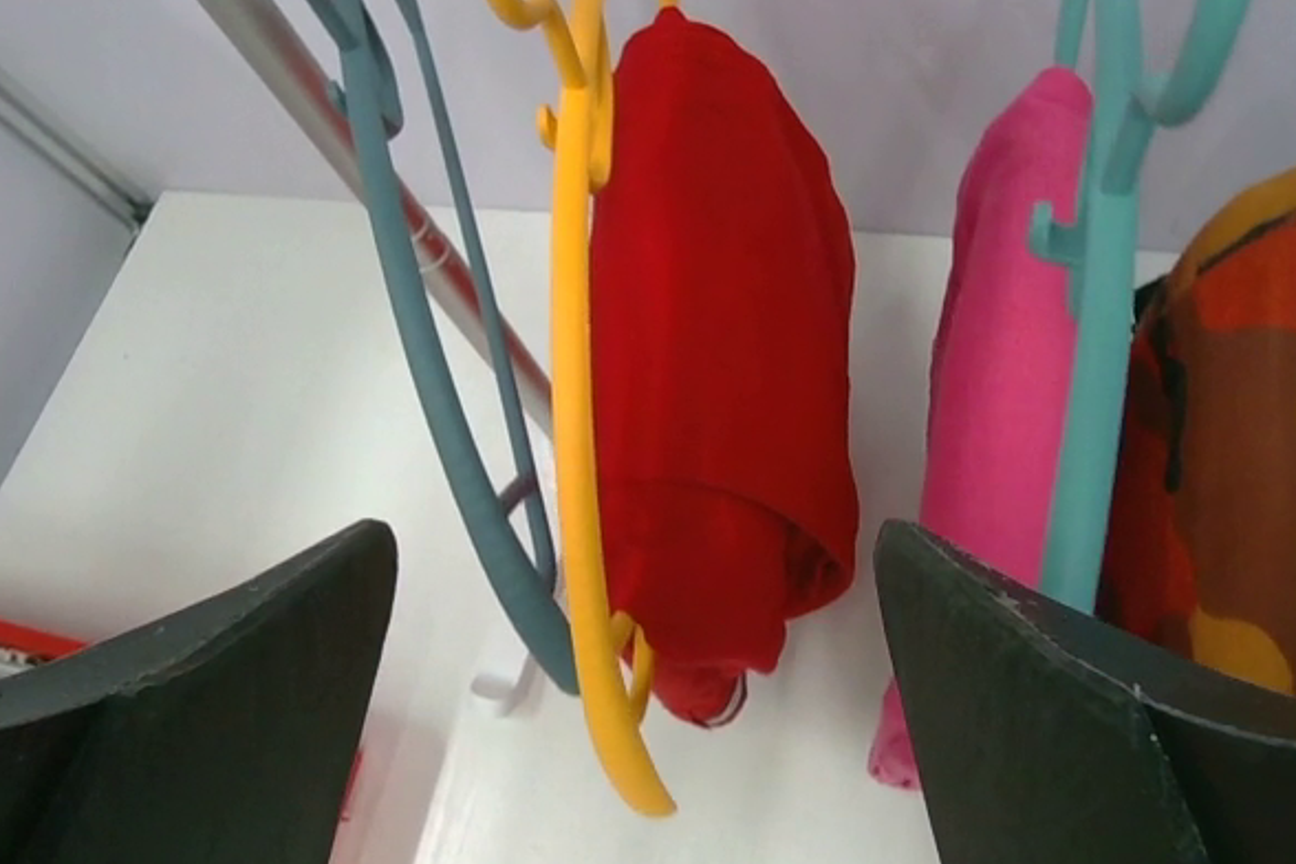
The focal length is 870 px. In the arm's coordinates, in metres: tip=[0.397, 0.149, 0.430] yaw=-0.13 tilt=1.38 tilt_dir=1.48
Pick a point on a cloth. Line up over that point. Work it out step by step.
Cloth: pixel (721, 230)
Going straight down, the gripper lands at: (791, 784)
Gap right in the image ≈ 0.007 m (measured parallel to the ground, though from here the point appears left of the landing spot)
Gap up in the image ≈ 0.157 m
Image right, in the arm's axes = (cos(yaw), sin(yaw)) = (cos(-0.13), sin(-0.13)) = (0.992, -0.130)
Image up, in the arm's axes = (-sin(yaw), cos(yaw)) = (0.130, 0.992)
Move = gap right × image right + gap up × image up = 0.007 × (0.992, -0.130) + 0.157 × (0.130, 0.992) = (0.027, 0.155) m
Goal = tip + move = (0.397, 0.149) + (0.027, 0.155) = (0.424, 0.304) m
Distance to move = √(0.027² + 0.155²) = 0.157 m
Already lined up (within 0.02 m)? 0.157 ≥ 0.02, so no
